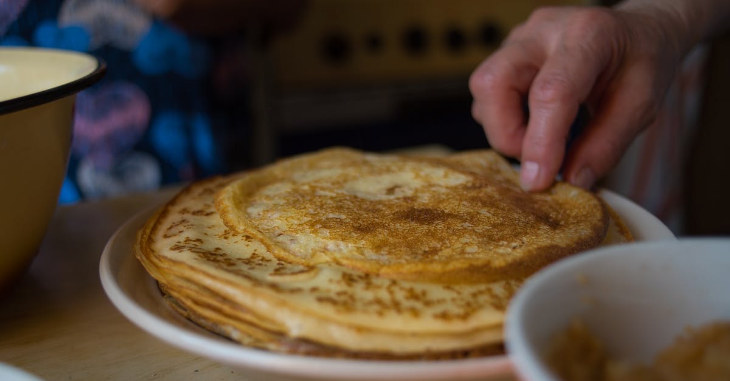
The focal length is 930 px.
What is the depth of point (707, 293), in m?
0.349
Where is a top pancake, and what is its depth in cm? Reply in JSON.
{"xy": [411, 215], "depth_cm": 45.9}
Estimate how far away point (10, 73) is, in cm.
53.2
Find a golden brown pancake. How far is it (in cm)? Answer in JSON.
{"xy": [347, 288], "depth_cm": 39.2}
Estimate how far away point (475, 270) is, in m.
0.399
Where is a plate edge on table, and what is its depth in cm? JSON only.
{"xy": [300, 360], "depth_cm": 35.4}
